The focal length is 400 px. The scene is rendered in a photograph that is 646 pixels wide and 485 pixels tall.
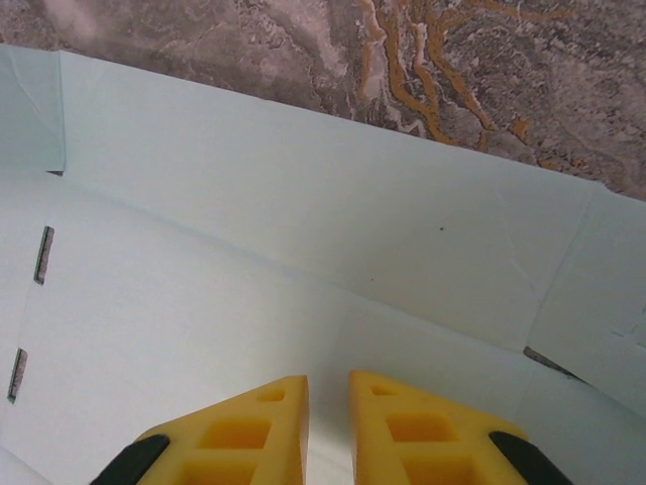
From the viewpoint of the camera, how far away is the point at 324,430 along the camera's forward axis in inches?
4.02

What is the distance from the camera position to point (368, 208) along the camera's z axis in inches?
3.81

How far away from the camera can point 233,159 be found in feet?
0.358

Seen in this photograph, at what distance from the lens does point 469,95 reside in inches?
3.53

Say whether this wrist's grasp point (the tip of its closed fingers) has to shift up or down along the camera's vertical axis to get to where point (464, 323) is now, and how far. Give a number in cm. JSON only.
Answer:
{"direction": "up", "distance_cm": 1.7}

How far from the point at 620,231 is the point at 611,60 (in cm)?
3.5

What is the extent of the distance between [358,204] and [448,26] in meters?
0.046

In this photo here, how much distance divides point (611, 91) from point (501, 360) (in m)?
0.061

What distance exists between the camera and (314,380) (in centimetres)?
10.3

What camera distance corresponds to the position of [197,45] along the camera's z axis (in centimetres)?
11.4

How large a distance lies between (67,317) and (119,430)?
42mm

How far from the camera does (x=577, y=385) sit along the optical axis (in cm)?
8.3

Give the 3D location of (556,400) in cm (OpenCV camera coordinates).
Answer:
(5.0, 3.4, 8.5)

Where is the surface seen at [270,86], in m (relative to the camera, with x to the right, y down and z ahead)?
(-0.015, -0.042, 0.106)

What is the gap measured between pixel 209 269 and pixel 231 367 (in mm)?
28

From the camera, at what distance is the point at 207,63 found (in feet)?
0.369

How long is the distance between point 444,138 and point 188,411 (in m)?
0.104

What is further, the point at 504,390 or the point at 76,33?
the point at 76,33

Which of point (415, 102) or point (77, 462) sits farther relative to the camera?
point (77, 462)

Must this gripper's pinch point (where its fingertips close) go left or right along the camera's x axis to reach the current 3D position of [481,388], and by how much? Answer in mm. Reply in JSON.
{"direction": "right", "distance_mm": 35}

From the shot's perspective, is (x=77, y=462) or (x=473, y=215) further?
(x=77, y=462)

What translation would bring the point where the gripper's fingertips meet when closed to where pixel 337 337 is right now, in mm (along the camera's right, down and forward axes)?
(2, -11, 7)

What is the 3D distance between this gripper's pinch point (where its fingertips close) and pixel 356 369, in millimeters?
10

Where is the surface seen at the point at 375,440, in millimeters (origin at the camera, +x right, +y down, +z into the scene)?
(8, 31, 62)

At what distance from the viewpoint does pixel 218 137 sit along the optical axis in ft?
0.363
